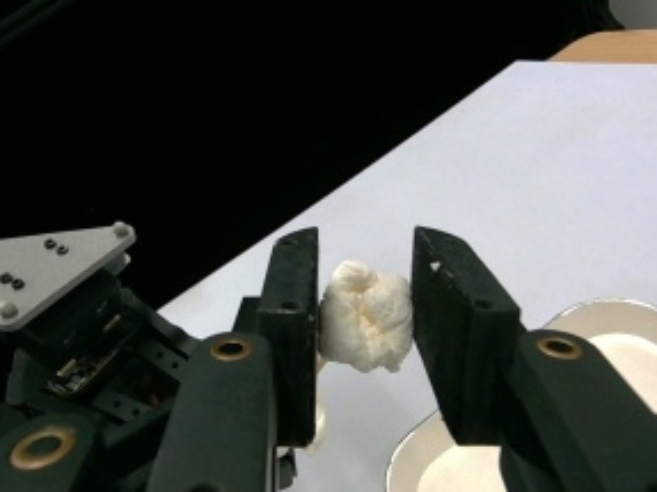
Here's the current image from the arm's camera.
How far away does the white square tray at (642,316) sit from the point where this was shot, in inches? 8.9 inches
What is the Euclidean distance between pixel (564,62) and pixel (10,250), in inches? 20.2 inches
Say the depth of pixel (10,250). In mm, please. 196 millimetres
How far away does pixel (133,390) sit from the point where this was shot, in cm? 23.1 centimetres
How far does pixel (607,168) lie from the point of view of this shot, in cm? 34.2 centimetres
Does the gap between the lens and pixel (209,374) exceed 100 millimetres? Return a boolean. false
